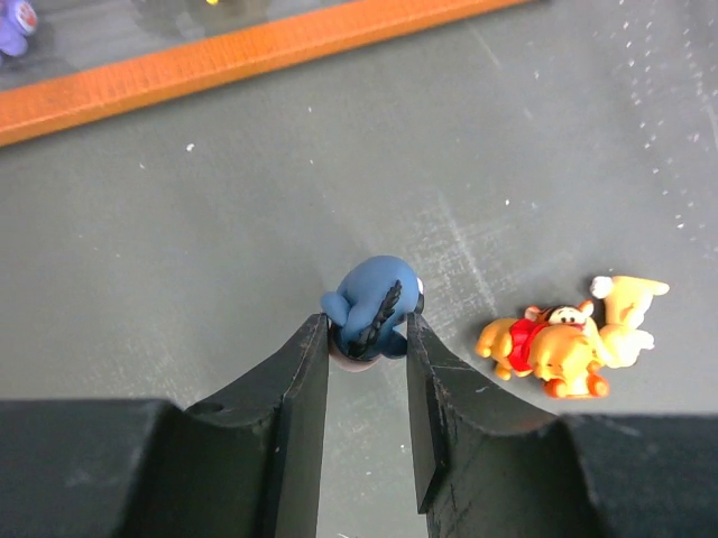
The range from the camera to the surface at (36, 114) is 0.18 metres.
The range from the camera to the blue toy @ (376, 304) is 0.14 metres.
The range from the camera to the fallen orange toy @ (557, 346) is 0.20 metres.
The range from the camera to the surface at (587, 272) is 0.25 metres.
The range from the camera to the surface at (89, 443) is 0.03 metres.
